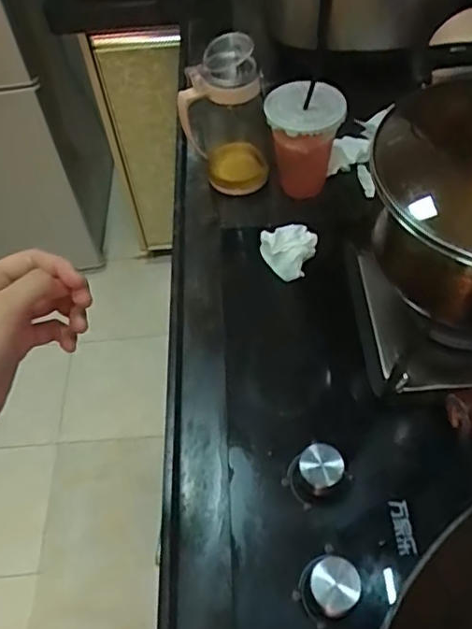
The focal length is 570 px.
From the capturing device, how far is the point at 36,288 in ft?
1.120

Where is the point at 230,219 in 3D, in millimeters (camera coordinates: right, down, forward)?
(-7, -123, 736)

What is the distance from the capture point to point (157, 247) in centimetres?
152.8

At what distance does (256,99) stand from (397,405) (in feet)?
1.243

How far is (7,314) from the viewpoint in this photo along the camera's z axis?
321mm

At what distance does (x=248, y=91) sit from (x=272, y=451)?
0.386m

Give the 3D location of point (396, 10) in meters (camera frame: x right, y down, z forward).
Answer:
(0.224, -0.424, 0.783)

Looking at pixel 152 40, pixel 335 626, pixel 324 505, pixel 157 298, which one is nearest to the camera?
pixel 335 626

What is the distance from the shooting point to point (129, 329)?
141.4 centimetres

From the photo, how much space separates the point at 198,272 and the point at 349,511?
310mm

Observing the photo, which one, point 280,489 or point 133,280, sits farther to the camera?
point 133,280

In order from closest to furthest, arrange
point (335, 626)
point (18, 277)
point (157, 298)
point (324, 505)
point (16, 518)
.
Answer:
point (18, 277) < point (335, 626) < point (324, 505) < point (16, 518) < point (157, 298)

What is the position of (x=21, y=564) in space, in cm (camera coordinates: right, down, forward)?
(-43.9, 50.9, 119.5)

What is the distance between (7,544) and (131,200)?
850mm

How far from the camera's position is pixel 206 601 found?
486mm

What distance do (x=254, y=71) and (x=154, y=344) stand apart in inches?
35.11

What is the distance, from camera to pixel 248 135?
72.4cm

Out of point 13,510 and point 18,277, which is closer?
point 18,277

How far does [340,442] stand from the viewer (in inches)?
21.27

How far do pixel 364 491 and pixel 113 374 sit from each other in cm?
104.5

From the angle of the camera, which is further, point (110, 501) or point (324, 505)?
point (110, 501)

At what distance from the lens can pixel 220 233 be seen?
2.303 feet

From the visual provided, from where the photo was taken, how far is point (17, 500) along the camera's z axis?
124.9 centimetres
